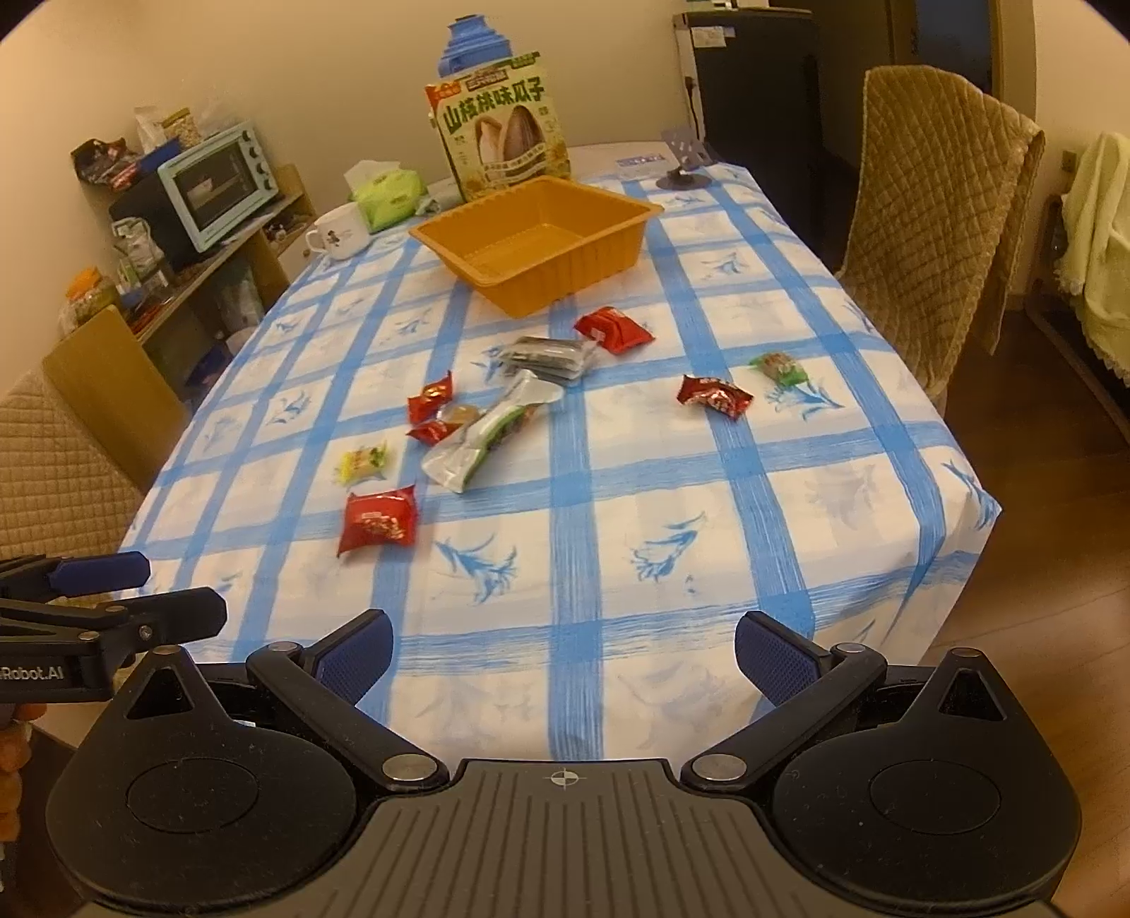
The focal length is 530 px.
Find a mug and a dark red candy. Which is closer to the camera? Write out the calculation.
Mug: pixel (343, 231), depth ≈ 77.0 cm
Dark red candy: pixel (724, 396), depth ≈ 36.2 cm
Comparison: 36.2 < 77.0
Closer to the camera: dark red candy
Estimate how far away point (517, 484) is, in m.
0.370
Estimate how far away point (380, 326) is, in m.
0.587
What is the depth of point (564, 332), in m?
0.482
